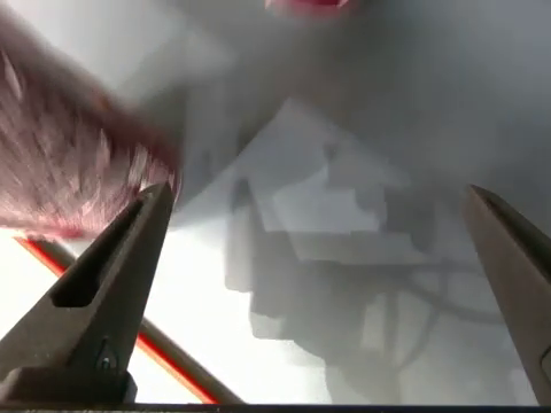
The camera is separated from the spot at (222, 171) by 23 centimeters.
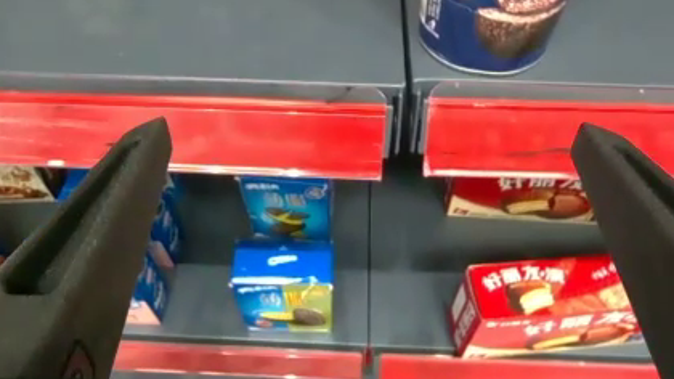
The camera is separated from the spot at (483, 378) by 70 centimeters.
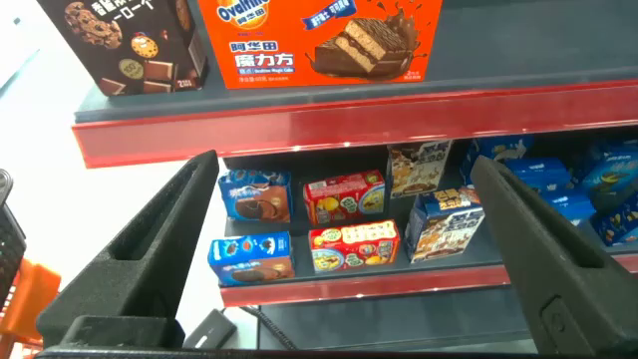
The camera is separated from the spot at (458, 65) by 27 centimeters.
